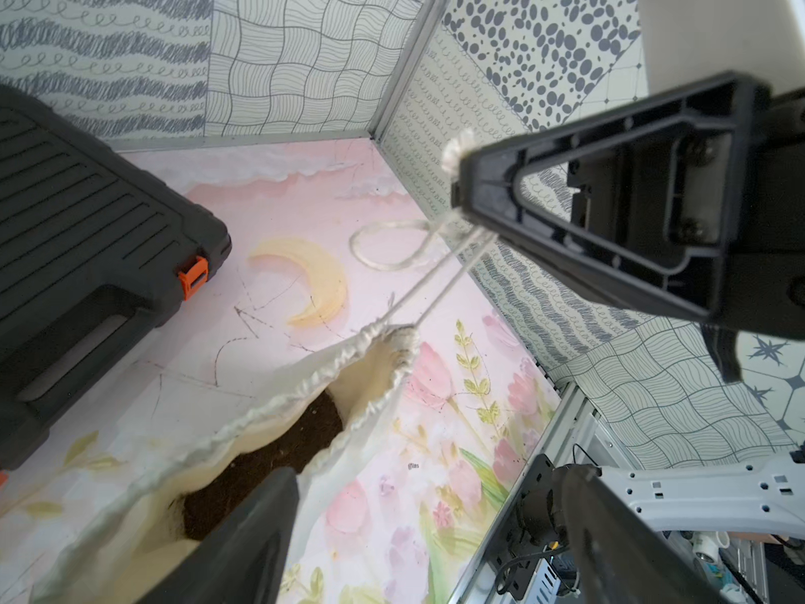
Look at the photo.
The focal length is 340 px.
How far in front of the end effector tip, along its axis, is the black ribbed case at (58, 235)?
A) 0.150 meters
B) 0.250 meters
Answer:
B
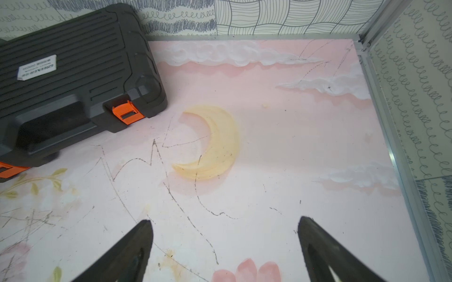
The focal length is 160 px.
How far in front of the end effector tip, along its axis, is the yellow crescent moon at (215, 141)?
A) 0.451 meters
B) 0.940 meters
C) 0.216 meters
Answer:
C
